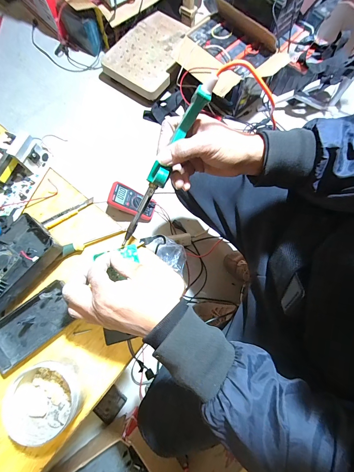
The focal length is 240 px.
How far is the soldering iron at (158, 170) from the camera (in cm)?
31.9
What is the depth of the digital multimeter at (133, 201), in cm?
93.4
